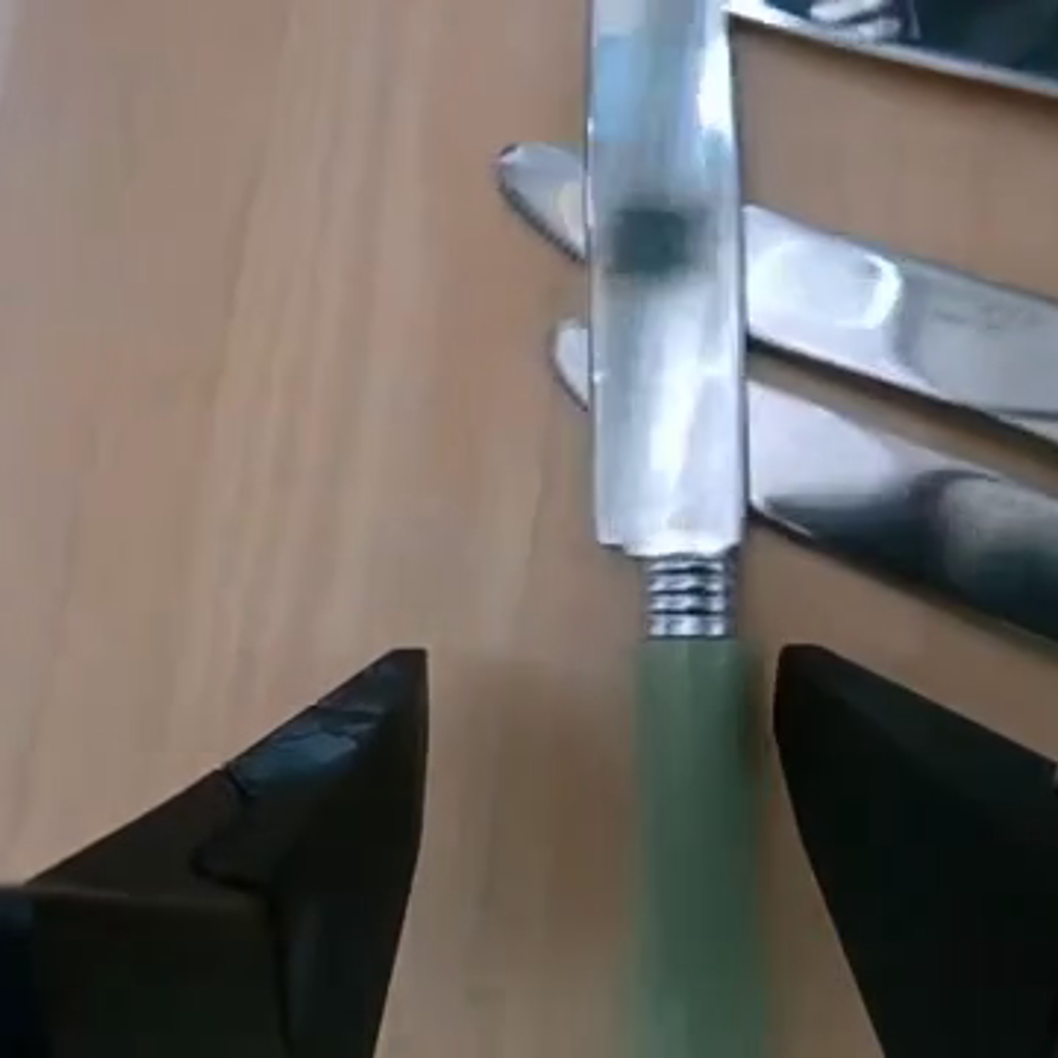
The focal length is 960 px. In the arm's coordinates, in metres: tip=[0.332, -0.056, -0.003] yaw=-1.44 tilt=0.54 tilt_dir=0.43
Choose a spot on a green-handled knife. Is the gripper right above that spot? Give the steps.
Green-handled knife: pixel (689, 794)
Spot straight below the gripper: (604, 702)
Error right in the picture: about 0.010 m
Error up in the picture: about -0.010 m
Picture right, in the arm's axes = (cos(yaw), sin(yaw)) = (cos(-1.44), sin(-1.44)) = (0.130, -0.991)
Picture up, in the arm's axes = (-sin(yaw), cos(yaw)) = (0.991, 0.130)
Move = error right * picture right + error up * picture up = 0.010 * (0.130, -0.991) + (-0.010) * (0.991, 0.130) = (-0.009, -0.011) m
Target = tip + move = (0.332, -0.056) + (-0.009, -0.011) = (0.323, -0.067) m
Distance to move = sqrt((-0.009)^2 + (-0.011)^2) = 0.014 m
Lined up (within 0.02 m)? 0.014 < 0.02, so yes
